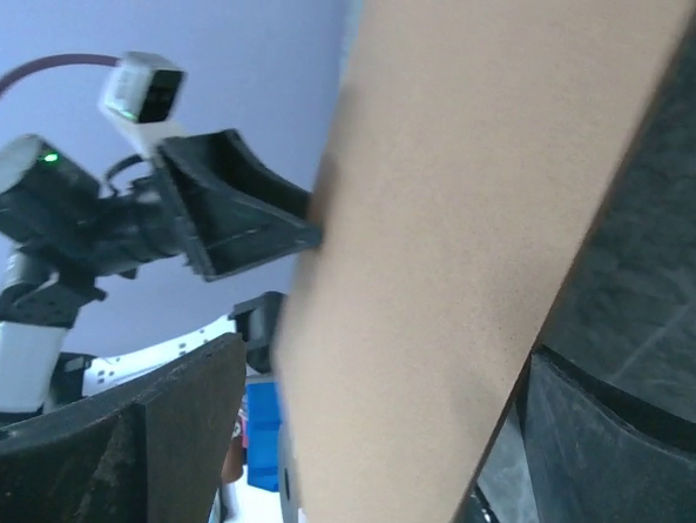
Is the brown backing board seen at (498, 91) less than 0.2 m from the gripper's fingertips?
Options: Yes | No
Yes
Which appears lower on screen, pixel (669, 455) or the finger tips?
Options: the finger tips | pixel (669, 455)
pixel (669, 455)
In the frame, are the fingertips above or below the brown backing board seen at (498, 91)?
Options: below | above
below
